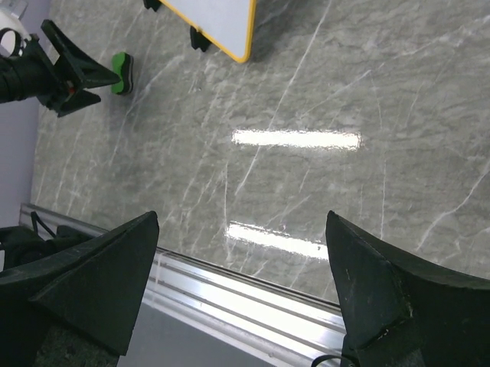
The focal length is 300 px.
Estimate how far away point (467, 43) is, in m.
0.287
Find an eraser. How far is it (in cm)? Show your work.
Pixel: (121, 73)
Opposite edges: (121, 94), (123, 52)
Span in pixels = √((123 − 121)² + (94 − 52)²) = 42 px
Real span ≈ 7.5 cm
Depth = focal length × real span / span in pixels = 300 × 7.5 / 42 = 53.6 cm
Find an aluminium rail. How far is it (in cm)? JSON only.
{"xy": [253, 290], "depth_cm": 39.5}
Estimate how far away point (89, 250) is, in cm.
9.4
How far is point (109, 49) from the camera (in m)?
0.587
